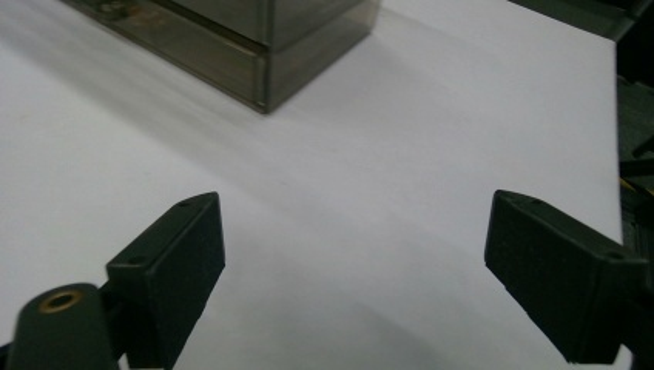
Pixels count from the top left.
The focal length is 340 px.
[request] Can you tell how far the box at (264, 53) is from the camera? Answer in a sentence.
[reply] The box at (264, 53) is at a depth of 152 mm.
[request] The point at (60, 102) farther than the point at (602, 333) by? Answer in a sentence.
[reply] The distance from the camera to the point at (60, 102) minus the distance to the point at (602, 333) comes out to 96 mm.
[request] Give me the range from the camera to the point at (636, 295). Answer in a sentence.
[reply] The camera depth at the point at (636, 295) is 62 mm.
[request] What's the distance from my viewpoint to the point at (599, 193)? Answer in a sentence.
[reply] Looking through the camera, the point at (599, 193) is about 189 mm away.
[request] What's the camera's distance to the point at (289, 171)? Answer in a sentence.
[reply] Judging by eye, the point at (289, 171) is 159 mm from the camera.
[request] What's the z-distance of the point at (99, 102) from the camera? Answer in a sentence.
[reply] The z-distance from the camera to the point at (99, 102) is 165 mm.
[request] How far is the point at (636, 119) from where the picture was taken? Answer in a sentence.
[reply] The camera sees the point at (636, 119) at a depth of 1587 mm.
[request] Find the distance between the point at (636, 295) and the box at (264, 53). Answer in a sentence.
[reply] The straight-line distance between the point at (636, 295) and the box at (264, 53) is 148 mm.
